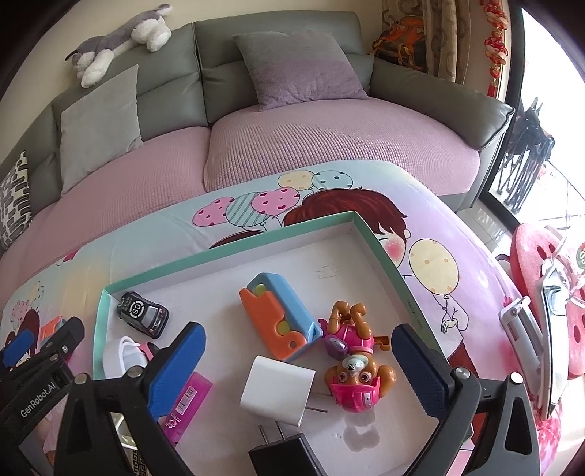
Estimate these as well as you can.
Q1. From this vantage point, how far off is the orange-and-blue toy located at (280, 322)?
A1. 157 mm

Q2. Is the teal tray located at (381, 254) out past 400 mm from the camera?
A2. nope

Q3. From where the camera stands, is the point at (335, 447) or the point at (444, 331) closer?
A3. the point at (335, 447)

